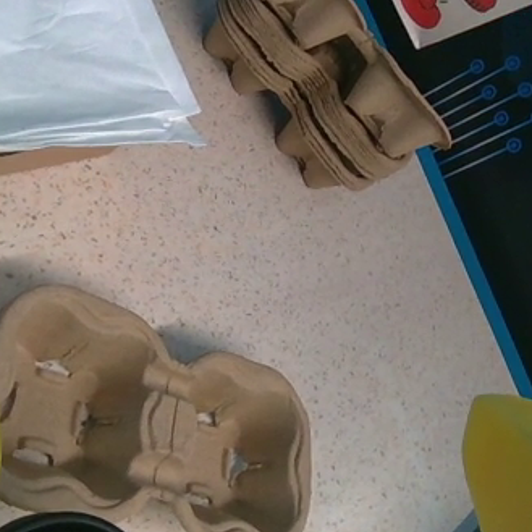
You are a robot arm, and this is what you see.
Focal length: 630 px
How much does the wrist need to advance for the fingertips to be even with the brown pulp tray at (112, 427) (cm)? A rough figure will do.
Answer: Something like 17 centimetres.
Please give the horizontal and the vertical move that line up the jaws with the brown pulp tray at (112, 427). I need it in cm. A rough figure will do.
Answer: It needs 6 centimetres to the left and 19 centimetres down.
